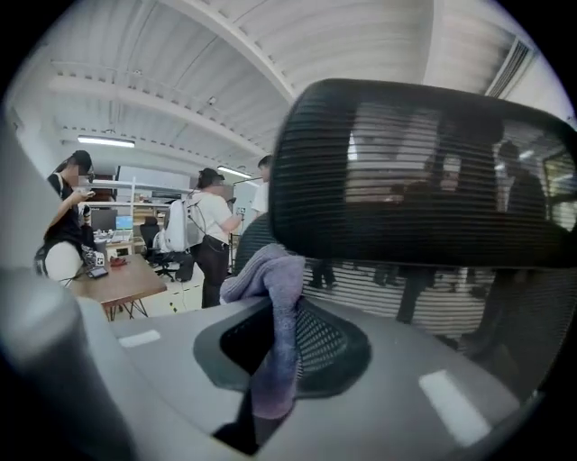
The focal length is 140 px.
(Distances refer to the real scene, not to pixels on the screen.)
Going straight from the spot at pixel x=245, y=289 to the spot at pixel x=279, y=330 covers 4.0 cm.
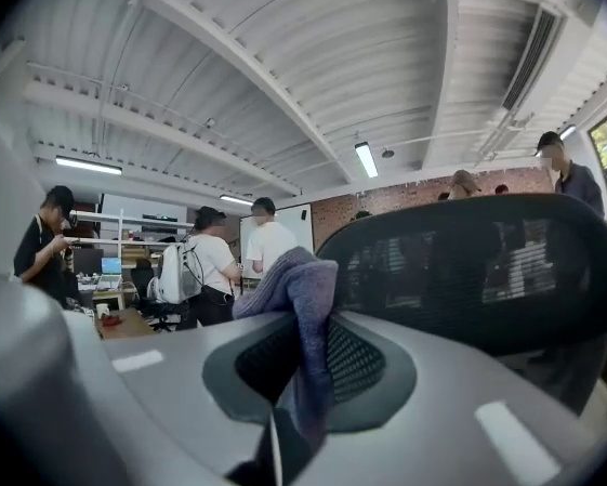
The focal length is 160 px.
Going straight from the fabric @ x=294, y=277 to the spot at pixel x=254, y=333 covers 3.6 cm.
